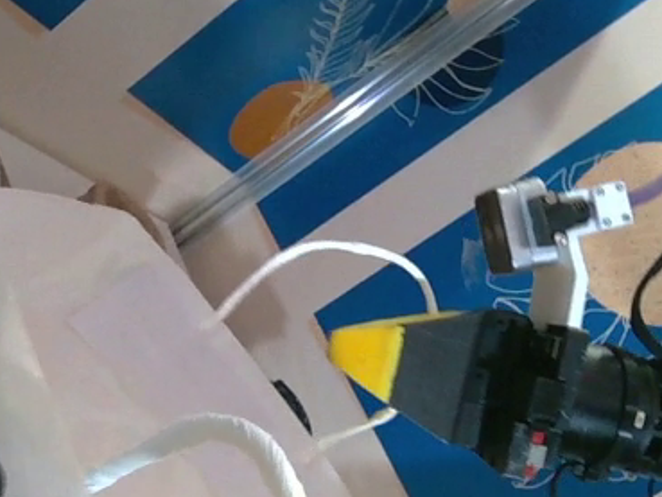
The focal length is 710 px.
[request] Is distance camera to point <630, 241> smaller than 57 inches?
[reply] yes
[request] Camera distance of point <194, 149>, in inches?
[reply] 39.2 inches
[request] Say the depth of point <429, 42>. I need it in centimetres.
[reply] 101.4 centimetres
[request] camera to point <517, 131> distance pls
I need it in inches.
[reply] 37.9 inches
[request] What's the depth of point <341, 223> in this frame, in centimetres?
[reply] 102.7 centimetres
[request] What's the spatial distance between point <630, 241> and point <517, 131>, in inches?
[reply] 8.3 inches
